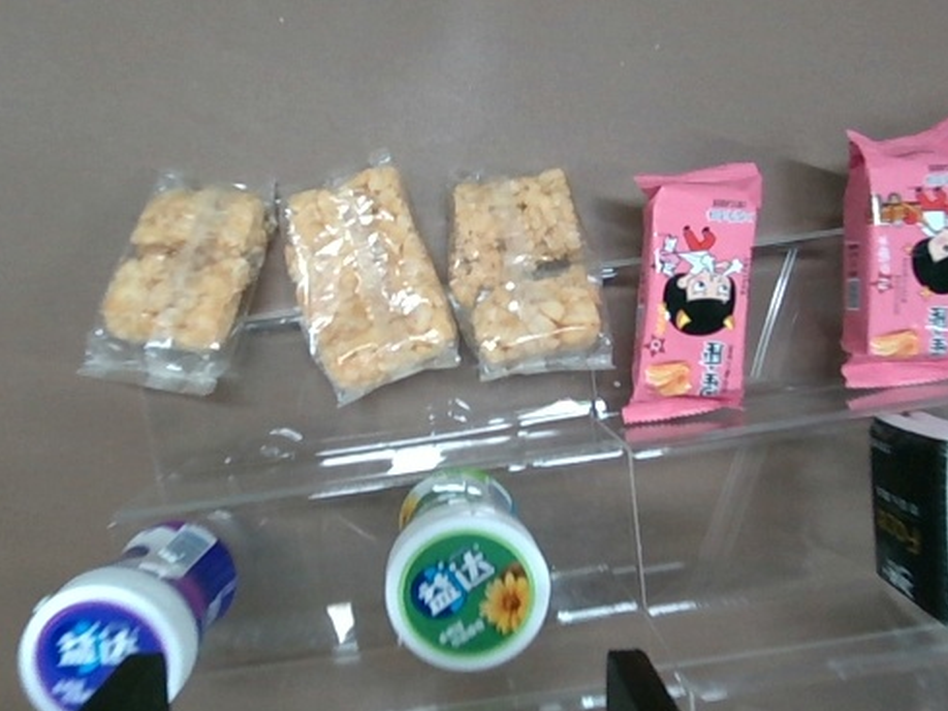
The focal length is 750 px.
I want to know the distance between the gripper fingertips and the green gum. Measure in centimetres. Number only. 9.5
